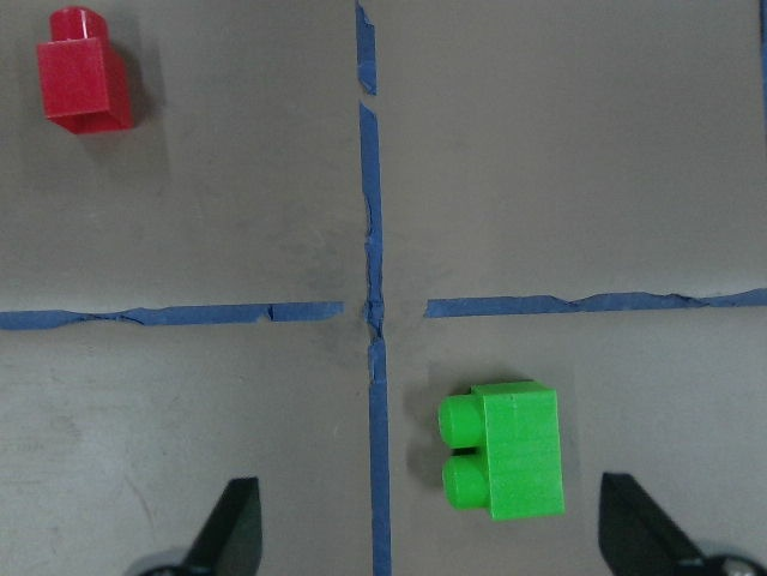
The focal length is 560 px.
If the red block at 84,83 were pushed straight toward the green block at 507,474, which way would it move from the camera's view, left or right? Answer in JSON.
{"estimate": "right"}
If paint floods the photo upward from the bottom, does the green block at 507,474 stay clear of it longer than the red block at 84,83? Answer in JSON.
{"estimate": "no"}
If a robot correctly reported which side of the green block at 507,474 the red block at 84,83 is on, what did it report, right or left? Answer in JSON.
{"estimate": "left"}
